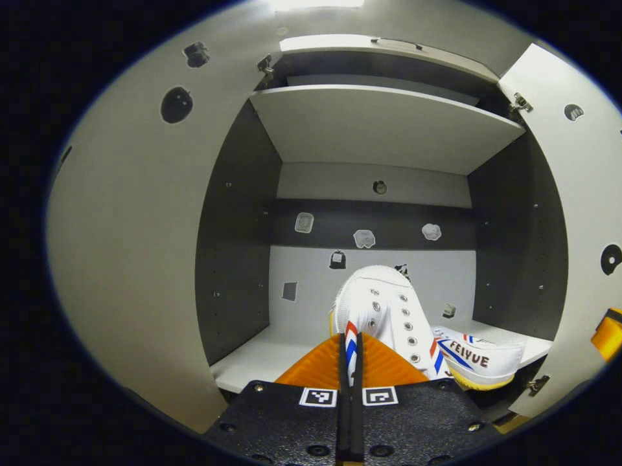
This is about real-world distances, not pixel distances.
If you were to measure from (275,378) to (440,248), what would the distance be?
1.393 feet

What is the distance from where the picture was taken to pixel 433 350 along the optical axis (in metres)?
0.104

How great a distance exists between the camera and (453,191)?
40.3cm

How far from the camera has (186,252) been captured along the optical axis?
0.522 ft

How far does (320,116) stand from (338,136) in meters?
0.069

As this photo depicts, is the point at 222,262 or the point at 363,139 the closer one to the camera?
the point at 222,262

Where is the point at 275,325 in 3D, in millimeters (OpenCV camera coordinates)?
(-86, 228, 410)

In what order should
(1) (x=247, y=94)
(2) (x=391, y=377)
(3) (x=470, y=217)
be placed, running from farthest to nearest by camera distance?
1. (3) (x=470, y=217)
2. (1) (x=247, y=94)
3. (2) (x=391, y=377)

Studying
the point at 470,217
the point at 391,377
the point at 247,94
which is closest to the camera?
the point at 391,377

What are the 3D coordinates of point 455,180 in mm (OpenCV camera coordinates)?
(347, -152, 405)

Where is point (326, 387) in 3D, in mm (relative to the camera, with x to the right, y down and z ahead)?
(2, 78, 69)

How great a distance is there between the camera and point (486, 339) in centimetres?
22.2

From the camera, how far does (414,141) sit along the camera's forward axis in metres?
0.326

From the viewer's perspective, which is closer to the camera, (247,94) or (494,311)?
(247,94)

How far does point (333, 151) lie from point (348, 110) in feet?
0.438

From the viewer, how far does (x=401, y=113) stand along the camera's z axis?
259mm

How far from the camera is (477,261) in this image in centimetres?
36.6

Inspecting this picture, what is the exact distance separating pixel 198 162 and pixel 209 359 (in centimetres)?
25.2

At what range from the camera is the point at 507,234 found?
262mm

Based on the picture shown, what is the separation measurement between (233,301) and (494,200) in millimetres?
535

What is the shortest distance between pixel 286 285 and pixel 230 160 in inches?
11.69

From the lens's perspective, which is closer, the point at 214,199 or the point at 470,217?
the point at 214,199

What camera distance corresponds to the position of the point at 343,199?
439mm
